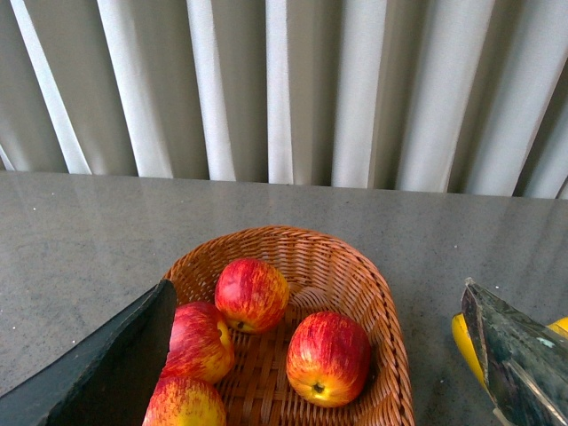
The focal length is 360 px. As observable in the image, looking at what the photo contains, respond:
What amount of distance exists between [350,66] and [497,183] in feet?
1.140

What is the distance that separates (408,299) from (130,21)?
58.1cm

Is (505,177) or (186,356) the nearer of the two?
(186,356)

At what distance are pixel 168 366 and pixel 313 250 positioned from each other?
212 mm

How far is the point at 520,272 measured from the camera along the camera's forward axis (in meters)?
0.473

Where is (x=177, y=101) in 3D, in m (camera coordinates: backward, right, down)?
(-0.667, -0.200, -0.221)

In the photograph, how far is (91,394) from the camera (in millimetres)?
63

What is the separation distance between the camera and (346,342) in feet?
0.922

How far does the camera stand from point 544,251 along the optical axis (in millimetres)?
513

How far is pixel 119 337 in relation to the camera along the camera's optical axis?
7.3 centimetres

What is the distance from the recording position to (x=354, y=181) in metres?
0.679

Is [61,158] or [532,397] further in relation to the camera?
[61,158]

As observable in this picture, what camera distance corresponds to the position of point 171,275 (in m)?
0.371

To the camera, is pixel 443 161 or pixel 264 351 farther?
pixel 443 161

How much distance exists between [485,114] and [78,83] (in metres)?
0.723

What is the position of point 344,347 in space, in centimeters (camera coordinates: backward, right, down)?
(-27.8, 4.8, 10.2)

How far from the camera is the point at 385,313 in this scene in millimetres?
316
